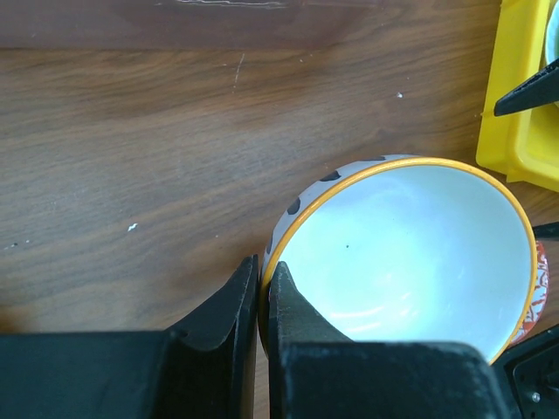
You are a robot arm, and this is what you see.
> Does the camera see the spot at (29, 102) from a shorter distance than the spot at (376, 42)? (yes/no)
Yes.
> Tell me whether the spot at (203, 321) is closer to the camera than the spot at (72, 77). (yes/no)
Yes.
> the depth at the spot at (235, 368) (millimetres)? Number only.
70
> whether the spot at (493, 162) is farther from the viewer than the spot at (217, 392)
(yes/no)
Yes.
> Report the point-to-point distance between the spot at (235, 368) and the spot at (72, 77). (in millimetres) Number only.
284
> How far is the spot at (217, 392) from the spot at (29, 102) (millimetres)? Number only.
294
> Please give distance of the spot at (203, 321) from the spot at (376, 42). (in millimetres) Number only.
335
